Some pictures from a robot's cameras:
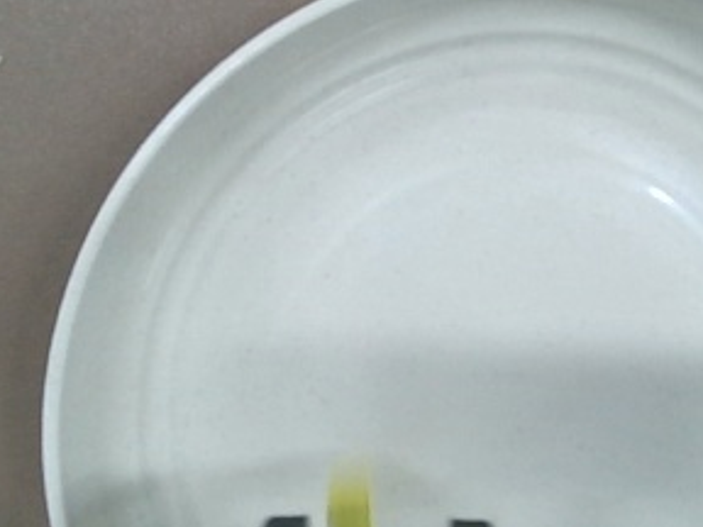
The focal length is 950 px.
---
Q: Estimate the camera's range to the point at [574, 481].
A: 21.6 centimeters.
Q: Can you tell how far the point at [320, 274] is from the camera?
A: 21.0 centimeters.
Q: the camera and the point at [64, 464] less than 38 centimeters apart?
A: Yes.
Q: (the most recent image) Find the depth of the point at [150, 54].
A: 20.9 centimeters.
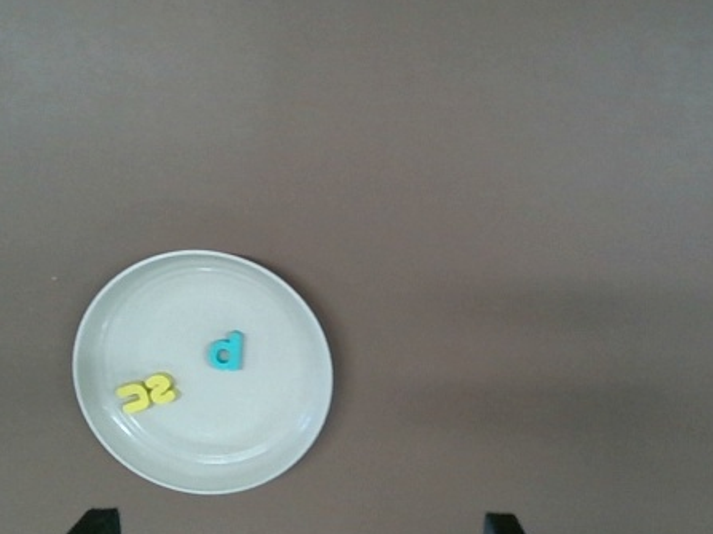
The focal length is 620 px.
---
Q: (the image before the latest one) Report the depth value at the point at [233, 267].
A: 20.8 centimeters.
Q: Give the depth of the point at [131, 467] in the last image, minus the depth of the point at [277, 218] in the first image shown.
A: 27.8 centimeters.
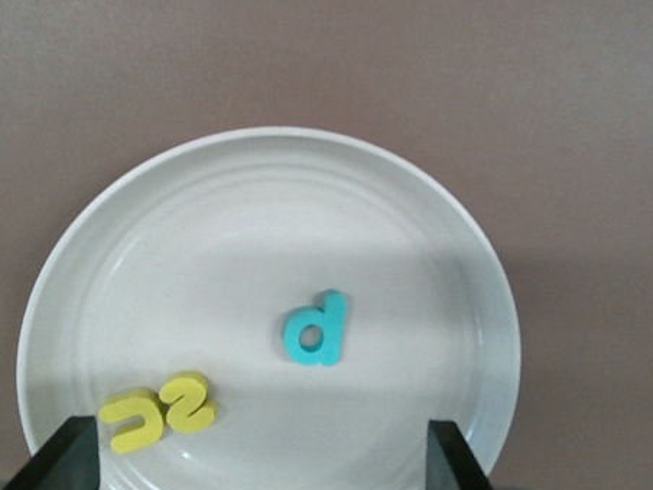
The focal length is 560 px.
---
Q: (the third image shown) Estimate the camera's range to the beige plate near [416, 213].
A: 22.8 centimeters.
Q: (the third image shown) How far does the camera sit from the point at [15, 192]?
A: 21.8 centimeters.
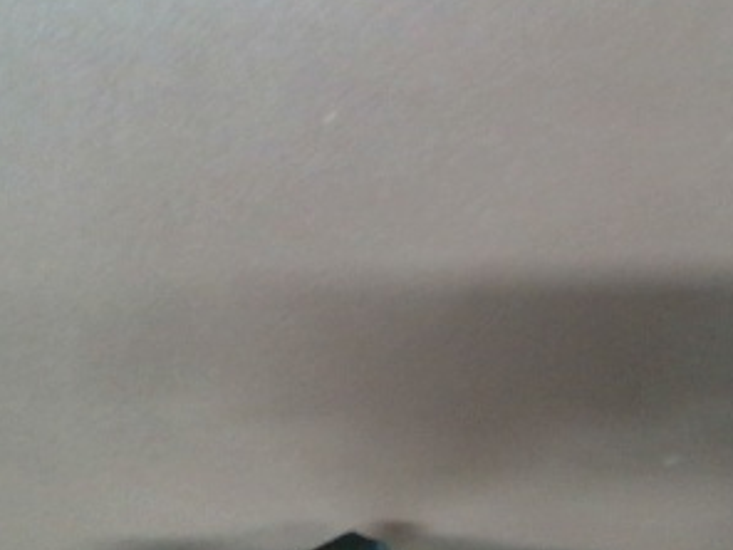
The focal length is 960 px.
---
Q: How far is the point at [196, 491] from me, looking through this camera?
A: 16.2 centimeters.
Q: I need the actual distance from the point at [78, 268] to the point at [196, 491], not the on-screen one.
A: 4.1 centimeters.
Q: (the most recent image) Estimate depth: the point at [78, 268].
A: 15.9 centimeters.
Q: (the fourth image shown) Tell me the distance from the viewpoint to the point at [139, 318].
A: 15.9 centimeters.
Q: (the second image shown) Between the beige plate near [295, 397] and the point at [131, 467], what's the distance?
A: 14.5 centimeters.
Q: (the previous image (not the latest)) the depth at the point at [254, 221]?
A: 22.9 centimeters.
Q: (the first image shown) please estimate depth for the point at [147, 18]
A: 20.8 centimeters.
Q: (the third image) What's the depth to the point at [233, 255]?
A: 23.1 centimeters.
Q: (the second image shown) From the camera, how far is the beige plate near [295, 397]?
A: 49.0 centimeters.
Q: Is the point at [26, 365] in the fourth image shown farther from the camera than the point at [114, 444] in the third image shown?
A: No.
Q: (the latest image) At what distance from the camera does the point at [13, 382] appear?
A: 16.3 centimeters.
